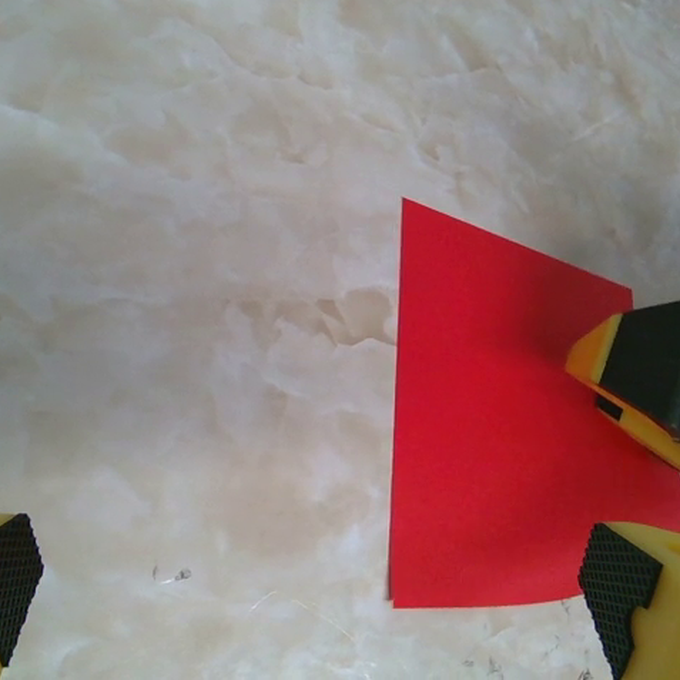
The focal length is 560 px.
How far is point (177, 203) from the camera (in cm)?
22.1
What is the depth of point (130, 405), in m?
0.196
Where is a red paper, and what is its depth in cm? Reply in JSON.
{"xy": [509, 465], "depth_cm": 27.9}
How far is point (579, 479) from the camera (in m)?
0.303
